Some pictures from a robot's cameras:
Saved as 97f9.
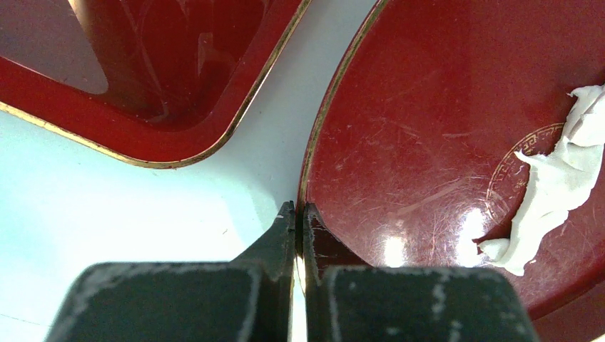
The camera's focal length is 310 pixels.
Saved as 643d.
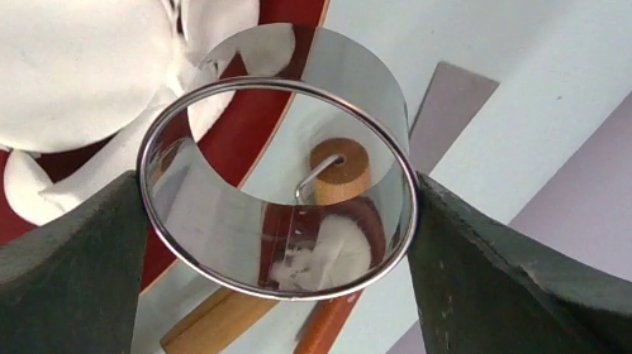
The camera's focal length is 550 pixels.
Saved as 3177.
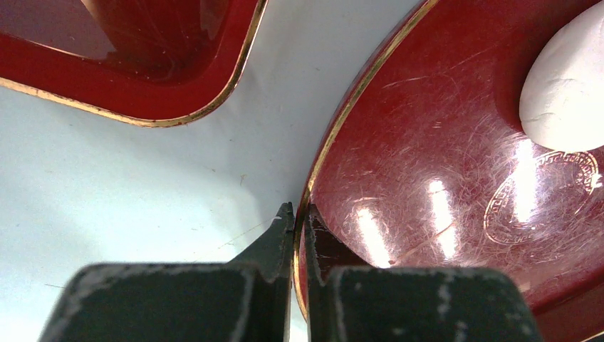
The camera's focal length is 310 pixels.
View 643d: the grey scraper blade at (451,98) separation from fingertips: 21.2 centimetres
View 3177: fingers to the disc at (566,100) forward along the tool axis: 2.4 centimetres
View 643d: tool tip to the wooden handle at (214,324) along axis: 0.9 centimetres
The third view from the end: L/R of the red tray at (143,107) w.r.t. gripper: left
